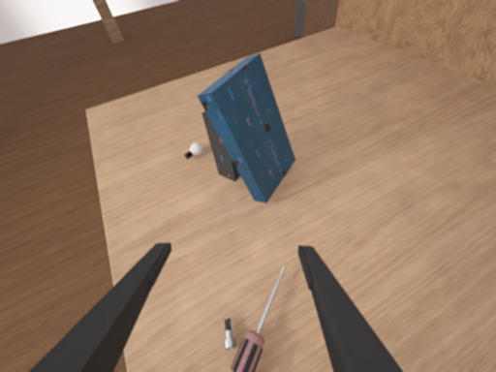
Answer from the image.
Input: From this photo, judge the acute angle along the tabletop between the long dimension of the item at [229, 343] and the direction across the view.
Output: approx. 79°
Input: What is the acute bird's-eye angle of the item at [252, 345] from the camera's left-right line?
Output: approx. 63°
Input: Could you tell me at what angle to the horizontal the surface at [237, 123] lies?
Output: approx. 69°
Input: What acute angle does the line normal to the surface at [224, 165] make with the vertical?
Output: approx. 90°
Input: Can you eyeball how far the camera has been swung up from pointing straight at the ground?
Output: approx. 39°
